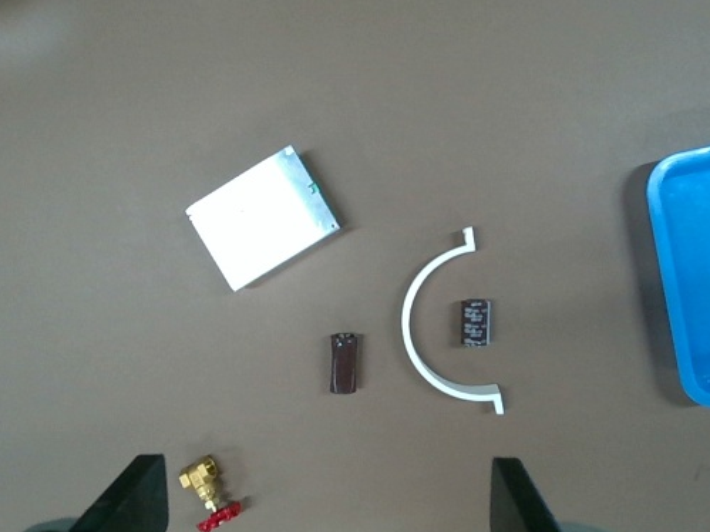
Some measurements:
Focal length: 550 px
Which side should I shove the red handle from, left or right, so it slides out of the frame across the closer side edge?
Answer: Right
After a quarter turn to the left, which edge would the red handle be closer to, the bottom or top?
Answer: Bottom
